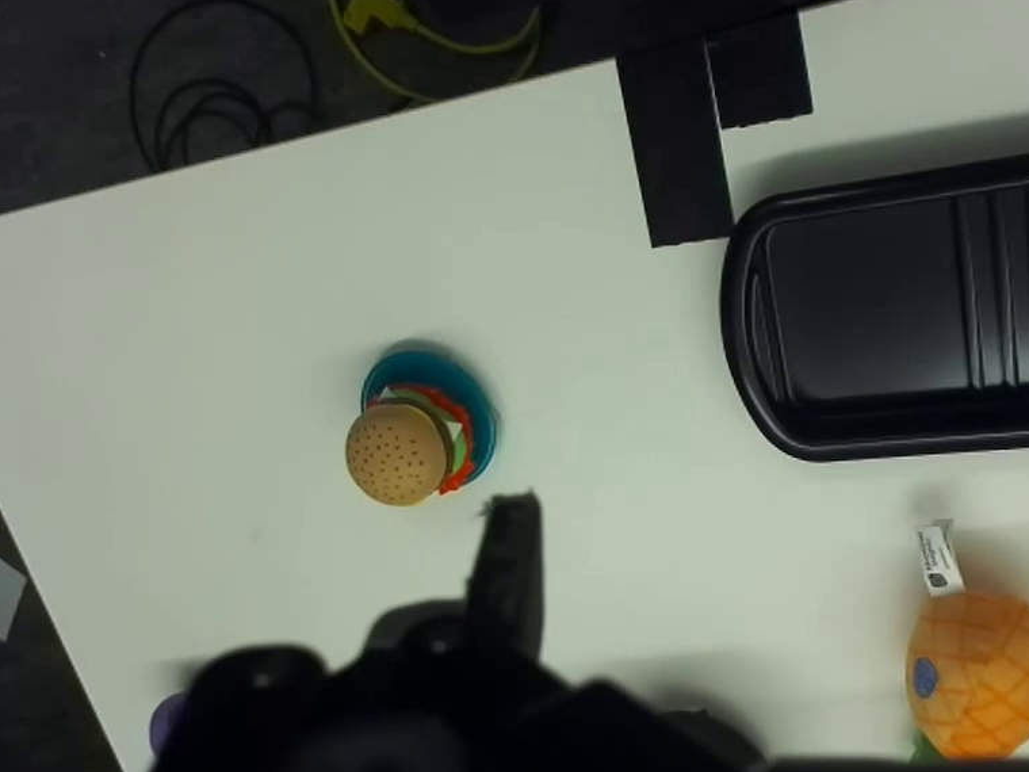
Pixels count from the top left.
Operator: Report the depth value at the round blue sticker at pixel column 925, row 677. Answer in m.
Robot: Its depth is about 0.561 meters.
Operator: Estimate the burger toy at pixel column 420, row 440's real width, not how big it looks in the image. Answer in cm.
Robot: Close to 9.1 centimeters.
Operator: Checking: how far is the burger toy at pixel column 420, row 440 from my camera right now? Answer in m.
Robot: 0.621 meters, roughly.
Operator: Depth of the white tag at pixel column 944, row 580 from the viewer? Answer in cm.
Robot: The depth is 56.5 centimeters.
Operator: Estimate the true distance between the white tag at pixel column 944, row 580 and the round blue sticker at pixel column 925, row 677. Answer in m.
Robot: roughly 0.056 meters
